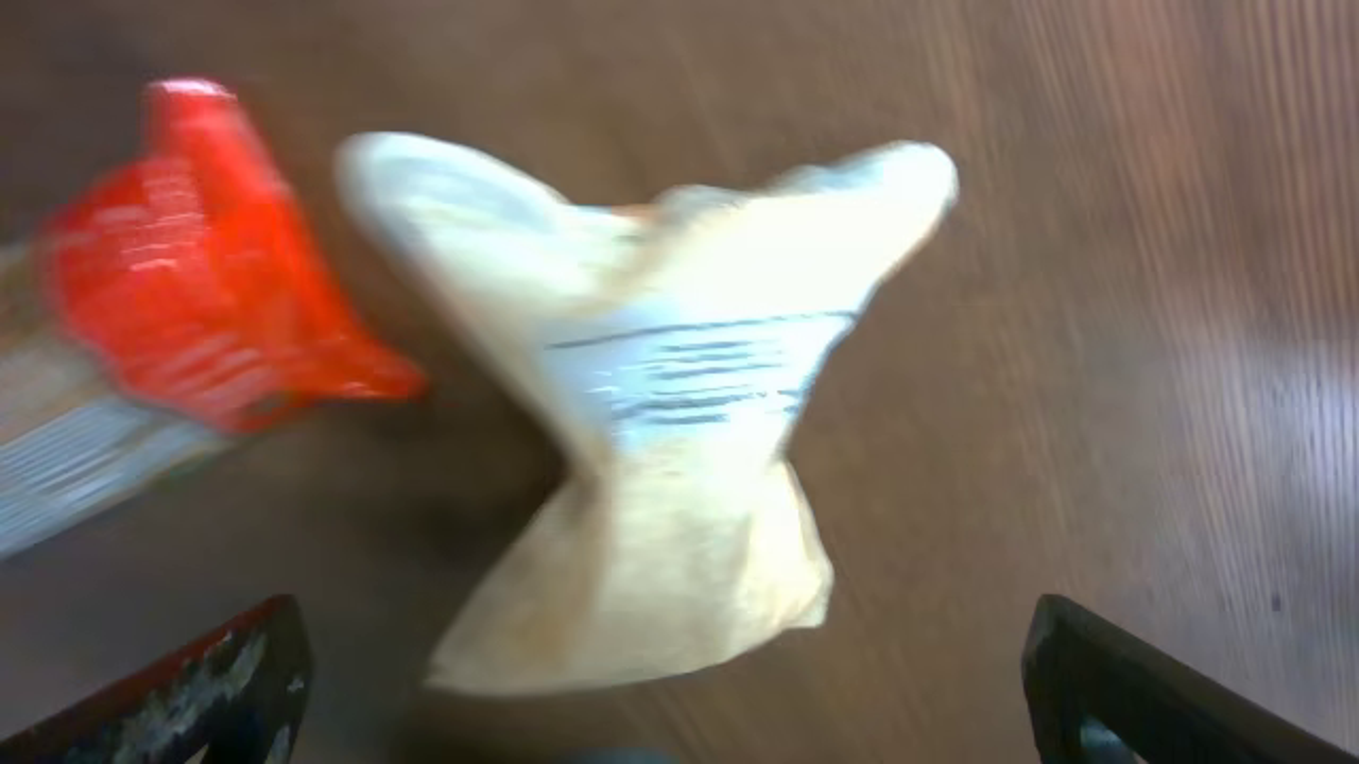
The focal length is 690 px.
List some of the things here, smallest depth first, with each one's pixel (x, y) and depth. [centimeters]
white candy wrapper: [672, 349]; 14.1 cm
red plastic wrapper: [183, 306]; 18.2 cm

